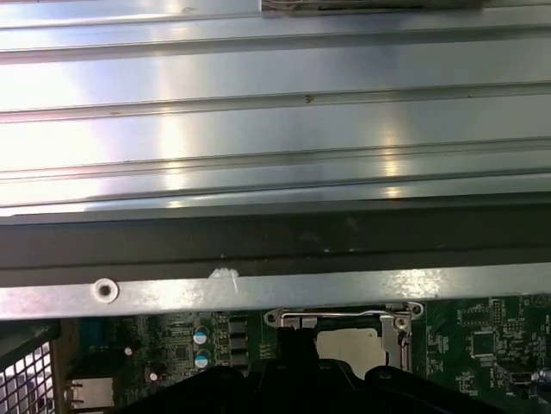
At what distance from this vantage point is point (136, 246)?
6.5 cm

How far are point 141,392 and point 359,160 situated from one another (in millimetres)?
211

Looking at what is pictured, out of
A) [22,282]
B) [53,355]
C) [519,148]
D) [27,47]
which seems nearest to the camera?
[22,282]

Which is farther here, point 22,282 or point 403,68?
point 403,68

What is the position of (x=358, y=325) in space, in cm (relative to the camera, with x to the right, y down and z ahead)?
(5.3, 7.2, 21.4)

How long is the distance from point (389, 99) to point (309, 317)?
159mm

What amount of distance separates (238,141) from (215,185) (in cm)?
3.5

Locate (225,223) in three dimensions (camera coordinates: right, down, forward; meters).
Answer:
(-0.009, 0.003, 0.067)

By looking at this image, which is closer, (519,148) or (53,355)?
(53,355)

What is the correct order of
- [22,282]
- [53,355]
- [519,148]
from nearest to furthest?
[22,282] < [53,355] < [519,148]

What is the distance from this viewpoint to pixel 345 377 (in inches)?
4.13

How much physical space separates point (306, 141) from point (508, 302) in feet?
0.565

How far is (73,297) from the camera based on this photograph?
65 millimetres

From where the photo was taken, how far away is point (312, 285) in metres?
0.067

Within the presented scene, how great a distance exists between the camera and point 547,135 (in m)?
0.243

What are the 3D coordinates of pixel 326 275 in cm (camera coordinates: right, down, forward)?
(1.0, 1.3, 6.7)

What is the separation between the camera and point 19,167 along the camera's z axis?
0.229m

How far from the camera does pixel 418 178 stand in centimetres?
24.2

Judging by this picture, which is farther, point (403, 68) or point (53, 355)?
point (403, 68)

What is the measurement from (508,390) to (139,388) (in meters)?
0.243

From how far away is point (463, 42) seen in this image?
0.235m

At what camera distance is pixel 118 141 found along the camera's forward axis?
23.2 cm

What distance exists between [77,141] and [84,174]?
0.023 metres
